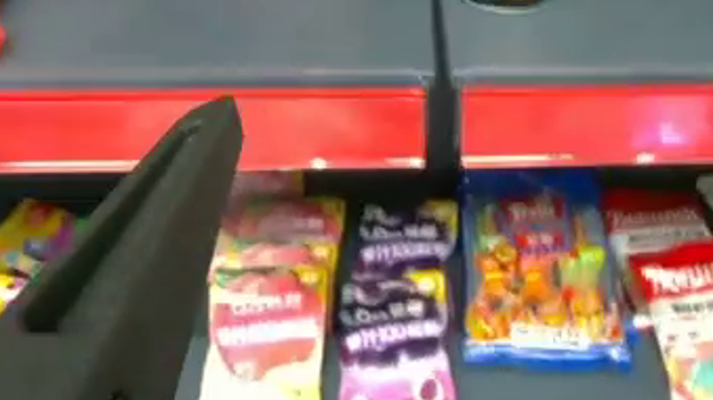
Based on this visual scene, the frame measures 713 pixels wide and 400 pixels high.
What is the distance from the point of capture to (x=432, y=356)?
662 millimetres

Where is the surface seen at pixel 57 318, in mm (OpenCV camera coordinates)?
(-34, 14, 88)

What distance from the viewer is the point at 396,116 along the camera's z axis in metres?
0.332

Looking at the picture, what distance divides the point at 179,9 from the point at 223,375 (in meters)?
0.391

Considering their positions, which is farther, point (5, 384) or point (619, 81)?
point (619, 81)

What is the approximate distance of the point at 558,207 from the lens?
73.6 centimetres

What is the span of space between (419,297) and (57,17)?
0.435 metres

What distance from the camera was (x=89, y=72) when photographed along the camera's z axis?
1.147 feet

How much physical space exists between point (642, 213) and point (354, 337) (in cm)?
35.5

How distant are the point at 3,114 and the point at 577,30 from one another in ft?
0.947

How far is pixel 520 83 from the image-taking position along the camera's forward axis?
325mm

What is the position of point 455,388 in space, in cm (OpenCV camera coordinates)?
(9.7, 17.5, 65.1)

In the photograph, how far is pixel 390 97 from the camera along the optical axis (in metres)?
0.328

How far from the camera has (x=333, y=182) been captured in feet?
2.641

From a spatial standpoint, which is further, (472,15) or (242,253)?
(242,253)

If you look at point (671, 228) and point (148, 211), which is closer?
point (148, 211)

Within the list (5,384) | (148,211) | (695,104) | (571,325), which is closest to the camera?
(5,384)

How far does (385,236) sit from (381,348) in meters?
0.132

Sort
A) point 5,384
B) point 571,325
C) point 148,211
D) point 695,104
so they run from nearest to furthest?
1. point 5,384
2. point 148,211
3. point 695,104
4. point 571,325

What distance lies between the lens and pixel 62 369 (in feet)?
0.262

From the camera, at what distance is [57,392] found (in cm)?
7.7

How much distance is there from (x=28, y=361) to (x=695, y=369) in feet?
2.199

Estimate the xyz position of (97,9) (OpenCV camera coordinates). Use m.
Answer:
(-0.136, -0.103, 0.390)
